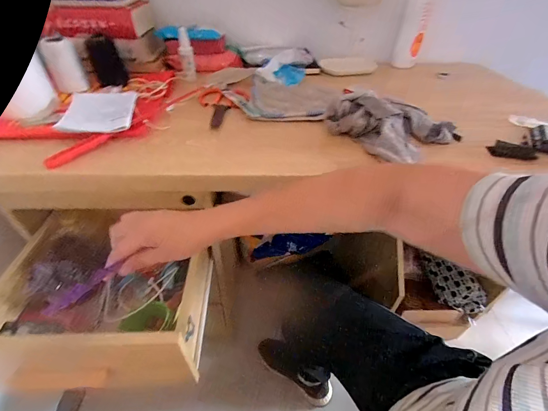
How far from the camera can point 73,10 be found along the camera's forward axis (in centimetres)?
62.1

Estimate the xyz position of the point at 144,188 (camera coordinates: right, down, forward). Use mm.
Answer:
(-199, -27, 425)

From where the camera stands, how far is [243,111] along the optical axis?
21.58 inches

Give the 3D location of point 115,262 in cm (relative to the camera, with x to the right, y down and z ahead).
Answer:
(-18.0, 6.5, 31.3)

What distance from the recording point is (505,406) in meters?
0.186

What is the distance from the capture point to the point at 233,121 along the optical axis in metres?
0.535

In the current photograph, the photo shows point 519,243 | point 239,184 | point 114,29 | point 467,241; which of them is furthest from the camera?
point 114,29

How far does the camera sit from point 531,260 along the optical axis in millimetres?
223

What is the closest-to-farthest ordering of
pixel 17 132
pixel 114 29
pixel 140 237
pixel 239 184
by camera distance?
1. pixel 140 237
2. pixel 239 184
3. pixel 17 132
4. pixel 114 29

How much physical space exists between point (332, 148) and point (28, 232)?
0.605 metres

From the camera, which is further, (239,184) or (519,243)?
(239,184)

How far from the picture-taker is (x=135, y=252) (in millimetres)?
313

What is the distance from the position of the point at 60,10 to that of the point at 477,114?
0.947 metres

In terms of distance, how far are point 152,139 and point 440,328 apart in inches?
38.54

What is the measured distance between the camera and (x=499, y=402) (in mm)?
190

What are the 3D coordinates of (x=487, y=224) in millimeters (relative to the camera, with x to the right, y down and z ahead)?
(183, 16, 236)

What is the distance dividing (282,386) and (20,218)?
74.8 centimetres

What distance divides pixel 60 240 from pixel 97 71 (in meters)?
0.380

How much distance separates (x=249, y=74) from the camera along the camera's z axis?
0.623 metres

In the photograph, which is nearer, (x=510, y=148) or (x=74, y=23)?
(x=510, y=148)

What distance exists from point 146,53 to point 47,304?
593 mm

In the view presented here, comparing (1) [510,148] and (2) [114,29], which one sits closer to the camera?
(1) [510,148]

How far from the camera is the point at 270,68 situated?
1.996 feet
